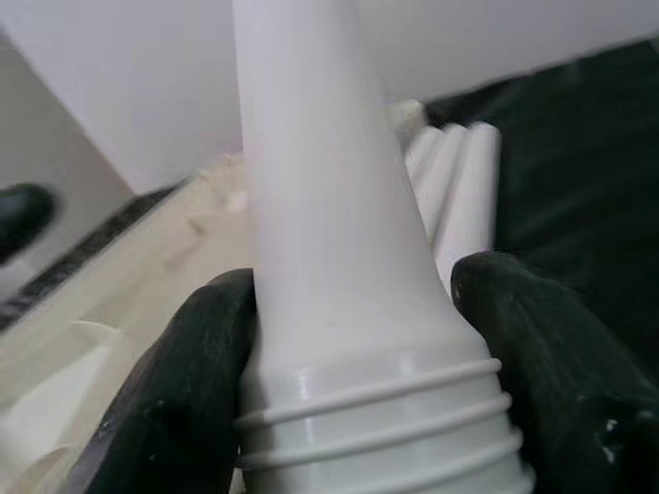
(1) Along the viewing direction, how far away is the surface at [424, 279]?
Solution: 7.5 centimetres.
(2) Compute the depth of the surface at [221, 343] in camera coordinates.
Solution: 6.4 centimetres.
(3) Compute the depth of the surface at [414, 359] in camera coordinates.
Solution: 6.1 centimetres.
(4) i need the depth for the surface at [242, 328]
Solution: 7.1 centimetres.
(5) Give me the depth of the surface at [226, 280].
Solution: 7.7 centimetres.
